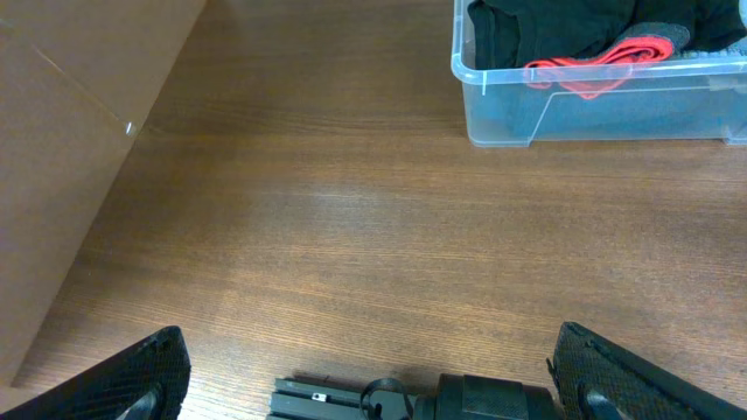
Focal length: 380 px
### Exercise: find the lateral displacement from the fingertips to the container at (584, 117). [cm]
Should be 22.6 cm to the right.

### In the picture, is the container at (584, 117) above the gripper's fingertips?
Yes.

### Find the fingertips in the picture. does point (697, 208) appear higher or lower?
In the picture, point (697, 208) appears higher than the fingertips.

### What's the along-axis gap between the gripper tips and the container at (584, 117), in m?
Around 0.339 m to go.

